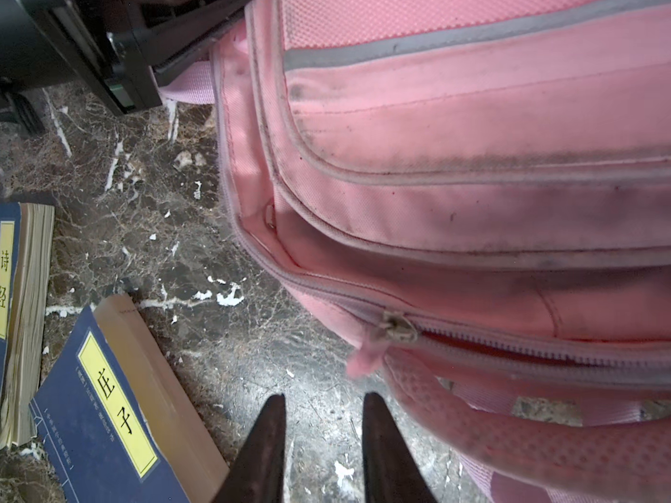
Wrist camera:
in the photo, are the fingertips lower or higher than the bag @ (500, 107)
Lower.
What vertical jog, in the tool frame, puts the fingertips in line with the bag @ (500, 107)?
Up: 7.1 cm.
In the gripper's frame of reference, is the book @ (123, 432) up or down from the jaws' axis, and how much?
Down: 12.3 cm.
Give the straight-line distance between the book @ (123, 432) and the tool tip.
19.4 cm.
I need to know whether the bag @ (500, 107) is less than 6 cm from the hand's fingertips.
No.
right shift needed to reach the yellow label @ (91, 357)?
No.
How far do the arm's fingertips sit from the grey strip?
13.2 cm.
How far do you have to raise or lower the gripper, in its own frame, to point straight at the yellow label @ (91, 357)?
Down: 8.9 cm.
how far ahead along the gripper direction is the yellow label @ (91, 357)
10.3 cm.
